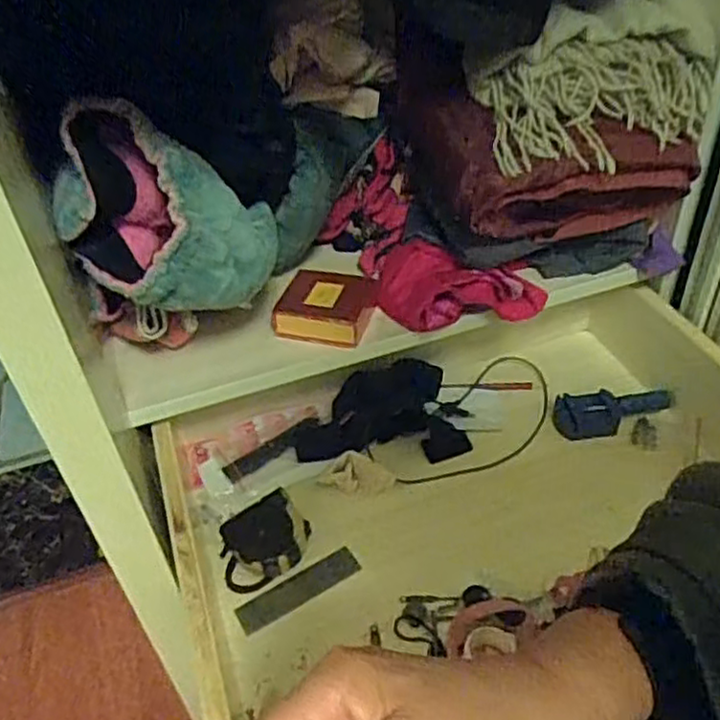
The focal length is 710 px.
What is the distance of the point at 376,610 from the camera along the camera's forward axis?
582 millimetres

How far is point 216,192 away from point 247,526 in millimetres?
285

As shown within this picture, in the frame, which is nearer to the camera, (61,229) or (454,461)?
(61,229)

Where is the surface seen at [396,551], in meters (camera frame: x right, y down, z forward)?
(0.032, 0.167, 0.618)

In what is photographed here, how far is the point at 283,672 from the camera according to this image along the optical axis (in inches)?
21.78

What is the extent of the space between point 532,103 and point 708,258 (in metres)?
0.219

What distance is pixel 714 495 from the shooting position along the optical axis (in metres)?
0.311

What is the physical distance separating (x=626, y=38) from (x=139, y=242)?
1.468 feet

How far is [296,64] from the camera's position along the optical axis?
2.062ft

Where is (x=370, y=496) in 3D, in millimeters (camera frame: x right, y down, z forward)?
(9, 127, 660)

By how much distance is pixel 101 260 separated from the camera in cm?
49.6

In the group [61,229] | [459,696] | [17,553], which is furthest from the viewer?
[17,553]

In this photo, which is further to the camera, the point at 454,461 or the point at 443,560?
the point at 454,461

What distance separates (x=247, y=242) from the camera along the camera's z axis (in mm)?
526

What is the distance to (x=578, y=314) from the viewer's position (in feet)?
2.639

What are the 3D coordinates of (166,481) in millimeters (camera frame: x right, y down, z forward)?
(-158, 99, 577)

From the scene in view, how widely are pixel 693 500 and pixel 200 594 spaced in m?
0.337

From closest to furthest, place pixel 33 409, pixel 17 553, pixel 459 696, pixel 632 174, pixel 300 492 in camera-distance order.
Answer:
1. pixel 459 696
2. pixel 33 409
3. pixel 632 174
4. pixel 300 492
5. pixel 17 553

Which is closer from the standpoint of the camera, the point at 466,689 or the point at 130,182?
the point at 466,689

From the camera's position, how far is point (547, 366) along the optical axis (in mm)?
769

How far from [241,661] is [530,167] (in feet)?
1.487

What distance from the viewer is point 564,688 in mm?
250

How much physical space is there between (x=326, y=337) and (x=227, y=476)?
16.4 centimetres
